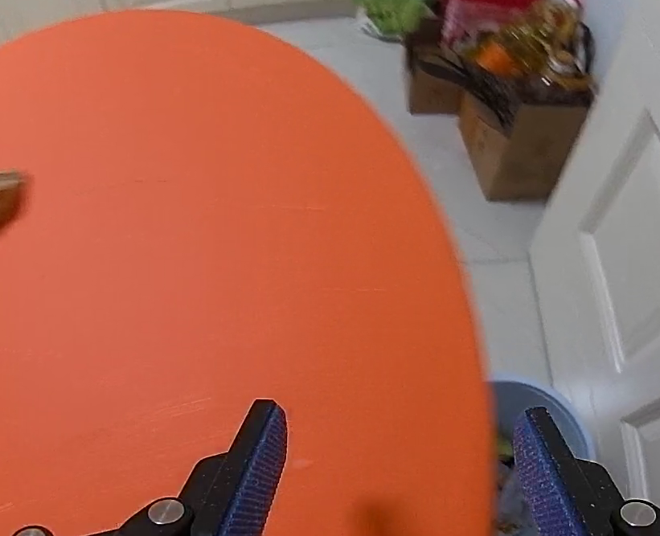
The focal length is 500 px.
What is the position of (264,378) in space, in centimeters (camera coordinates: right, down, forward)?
(-2.5, 4.0, 18.4)

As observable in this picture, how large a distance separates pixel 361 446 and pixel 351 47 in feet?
4.727

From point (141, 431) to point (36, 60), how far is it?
1.000 feet

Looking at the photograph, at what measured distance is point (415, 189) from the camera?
0.227 m

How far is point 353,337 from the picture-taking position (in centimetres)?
19.1

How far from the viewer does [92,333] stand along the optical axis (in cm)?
19.9

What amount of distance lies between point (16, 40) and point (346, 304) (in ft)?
1.247

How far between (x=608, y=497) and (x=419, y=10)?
144.5 centimetres

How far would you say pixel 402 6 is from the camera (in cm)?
130.4

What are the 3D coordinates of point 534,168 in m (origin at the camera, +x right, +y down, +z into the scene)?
(0.424, -0.213, 0.995)

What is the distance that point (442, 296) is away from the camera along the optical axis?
0.198m

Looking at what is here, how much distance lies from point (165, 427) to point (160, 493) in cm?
2.4

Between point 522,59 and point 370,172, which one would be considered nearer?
point 370,172

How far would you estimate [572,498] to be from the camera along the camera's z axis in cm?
7.7

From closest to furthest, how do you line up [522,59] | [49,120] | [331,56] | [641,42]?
1. [49,120]
2. [641,42]
3. [522,59]
4. [331,56]

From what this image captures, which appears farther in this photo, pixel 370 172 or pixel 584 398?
pixel 584 398

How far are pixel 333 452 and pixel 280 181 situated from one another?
0.125 m

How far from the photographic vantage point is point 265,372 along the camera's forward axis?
186 mm

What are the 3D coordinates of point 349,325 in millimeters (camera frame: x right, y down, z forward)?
(7, 22, 194)

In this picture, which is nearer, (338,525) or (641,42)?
(338,525)

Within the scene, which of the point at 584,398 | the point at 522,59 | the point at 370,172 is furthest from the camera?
the point at 522,59

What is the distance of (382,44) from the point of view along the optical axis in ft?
4.665

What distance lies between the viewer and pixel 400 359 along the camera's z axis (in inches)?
7.28
